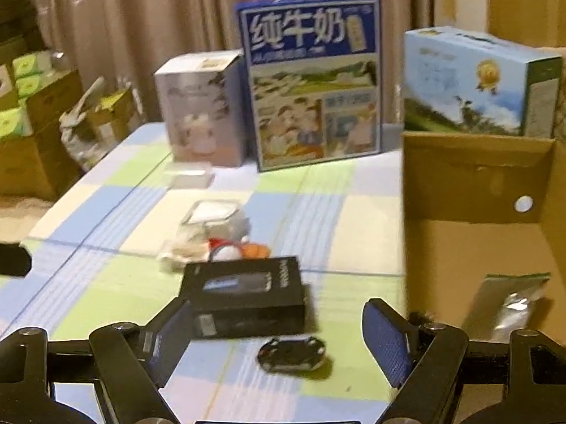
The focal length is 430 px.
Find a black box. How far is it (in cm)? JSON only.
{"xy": [236, 297], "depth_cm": 40.4}
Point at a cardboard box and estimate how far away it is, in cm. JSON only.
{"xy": [465, 80], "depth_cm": 62.0}
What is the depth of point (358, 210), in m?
0.590
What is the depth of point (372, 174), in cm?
66.6
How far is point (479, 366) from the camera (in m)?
0.081
